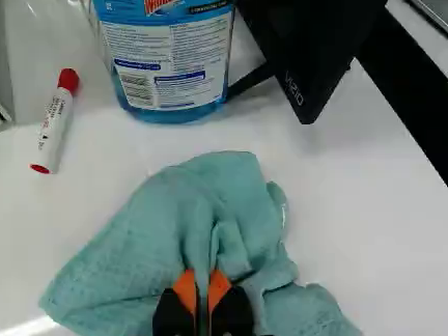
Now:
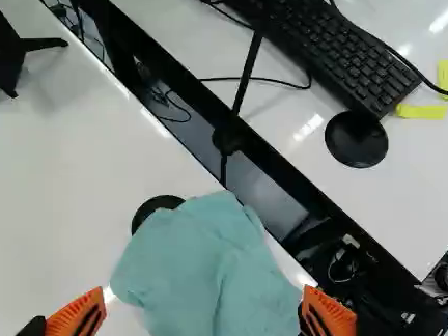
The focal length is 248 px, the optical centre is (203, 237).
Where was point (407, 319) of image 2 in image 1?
out of view
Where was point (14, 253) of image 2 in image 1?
out of view
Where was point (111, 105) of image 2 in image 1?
[401, 170]
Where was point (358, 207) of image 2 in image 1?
out of view
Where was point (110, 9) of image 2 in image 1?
[402, 43]
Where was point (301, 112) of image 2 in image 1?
out of view
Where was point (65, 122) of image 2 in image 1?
[333, 173]
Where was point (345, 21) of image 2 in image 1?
out of view
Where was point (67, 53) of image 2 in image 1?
[345, 79]
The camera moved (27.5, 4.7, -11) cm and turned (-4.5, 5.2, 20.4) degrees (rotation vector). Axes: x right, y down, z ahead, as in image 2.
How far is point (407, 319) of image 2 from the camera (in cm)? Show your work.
In image 1: out of view, so can't triangulate
Depth ≈ 89.4 cm
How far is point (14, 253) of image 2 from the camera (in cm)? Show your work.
In image 1: out of view, so can't triangulate
Depth ≈ 31.9 cm
